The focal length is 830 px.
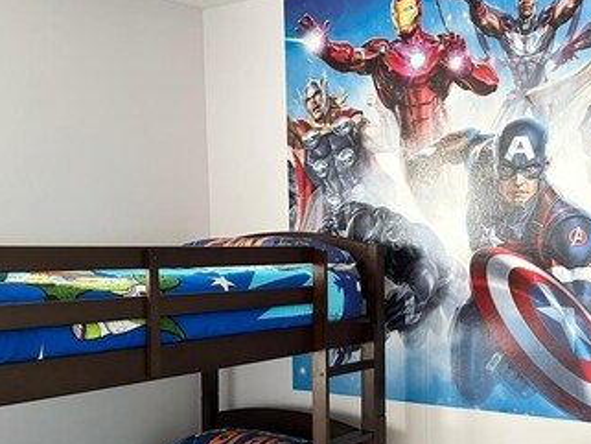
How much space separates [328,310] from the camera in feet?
9.70

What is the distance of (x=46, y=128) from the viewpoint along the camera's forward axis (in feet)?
11.1

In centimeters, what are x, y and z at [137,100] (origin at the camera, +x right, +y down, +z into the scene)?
(-66, -51, 373)

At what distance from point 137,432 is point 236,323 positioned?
4.17 feet

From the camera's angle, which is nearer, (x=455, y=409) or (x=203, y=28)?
(x=455, y=409)

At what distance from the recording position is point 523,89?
3.01 metres

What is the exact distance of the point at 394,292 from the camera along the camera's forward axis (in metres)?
3.35

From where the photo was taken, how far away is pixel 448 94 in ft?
10.5

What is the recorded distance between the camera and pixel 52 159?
3.41 meters

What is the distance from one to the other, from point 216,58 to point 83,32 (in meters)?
0.65

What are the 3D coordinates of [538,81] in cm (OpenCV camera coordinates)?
(88, -51, 297)

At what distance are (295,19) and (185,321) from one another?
1.70m

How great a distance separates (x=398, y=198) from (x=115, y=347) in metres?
1.45

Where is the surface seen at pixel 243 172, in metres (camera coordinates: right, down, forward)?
(-0.23, -0.22, 3.89)

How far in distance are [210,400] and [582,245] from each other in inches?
74.5

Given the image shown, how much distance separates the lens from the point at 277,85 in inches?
148

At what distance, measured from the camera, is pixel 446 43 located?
3.21 m

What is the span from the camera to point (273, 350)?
9.01 feet

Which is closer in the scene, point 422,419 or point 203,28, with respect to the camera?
point 422,419

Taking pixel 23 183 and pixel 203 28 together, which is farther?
pixel 203 28

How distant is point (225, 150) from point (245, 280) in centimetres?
139
